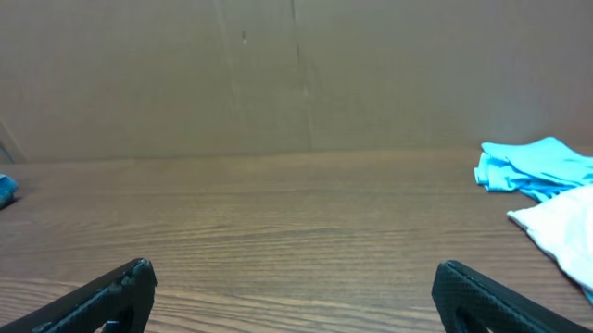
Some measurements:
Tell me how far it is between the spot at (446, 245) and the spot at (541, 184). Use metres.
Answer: 0.185
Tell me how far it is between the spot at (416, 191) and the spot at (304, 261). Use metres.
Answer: 0.219
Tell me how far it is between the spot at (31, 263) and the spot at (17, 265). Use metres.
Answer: 0.022
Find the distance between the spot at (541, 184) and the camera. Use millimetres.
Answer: 410
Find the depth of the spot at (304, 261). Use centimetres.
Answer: 35.8
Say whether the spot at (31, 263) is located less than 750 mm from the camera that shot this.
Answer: yes
